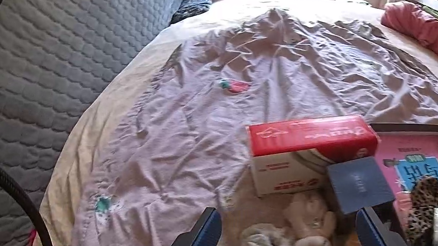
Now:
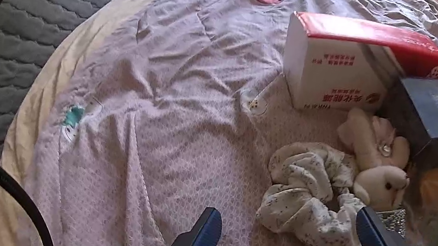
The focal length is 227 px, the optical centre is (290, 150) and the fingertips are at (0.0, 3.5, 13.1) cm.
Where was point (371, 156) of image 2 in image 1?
[303, 230]
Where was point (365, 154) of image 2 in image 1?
[299, 229]
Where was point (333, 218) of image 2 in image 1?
out of view
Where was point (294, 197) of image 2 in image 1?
out of view
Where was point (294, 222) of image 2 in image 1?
out of view
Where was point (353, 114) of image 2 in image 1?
[294, 199]
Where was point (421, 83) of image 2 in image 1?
[347, 166]
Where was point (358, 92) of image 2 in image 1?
[299, 181]
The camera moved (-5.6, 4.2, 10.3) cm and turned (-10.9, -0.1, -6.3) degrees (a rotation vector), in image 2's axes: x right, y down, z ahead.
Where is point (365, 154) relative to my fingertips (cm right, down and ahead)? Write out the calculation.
Match in image 1: (299, 229)
Lens distortion: small
Corrected for the turn = (299, 229) rotated by (10.9, 0.1, 6.3) degrees = (293, 184)
Shift in x = 293 − 365 = -72 px
Pixels from centre = 293 − 290 = 3 px
Depth = (focal length × move right − pixels from centre × move ahead) ÷ shift = (227 × (-5.6) − 3 × 10.3) ÷ (-72) = (-1271.2 − 30.9) ÷ (-72) = -1302.1 ÷ (-72) = 18.1 cm
Right of the camera ≈ 6.2 cm
Down from the camera ≈ 0.3 cm
From the fingertips = (right, down, depth) − fingertips = (6.2, 0.3, 18.1) − (0.0, 3.5, 13.1) = (6.2, -3.2, 5.0) cm
Between the fingers? no
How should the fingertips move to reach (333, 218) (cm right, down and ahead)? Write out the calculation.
Match in image 1: out of view, so can't triangulate
Depth by eye ≈ 13.7 cm
Right of the camera ≈ 2.7 cm
Down from the camera ≈ 4.3 cm
From the fingertips = (right, down, depth) − fingertips = (2.7, 4.3, 13.7) − (0.0, 3.5, 13.1) = (2.7, 0.8, 0.6) cm
Between the fingers? maybe
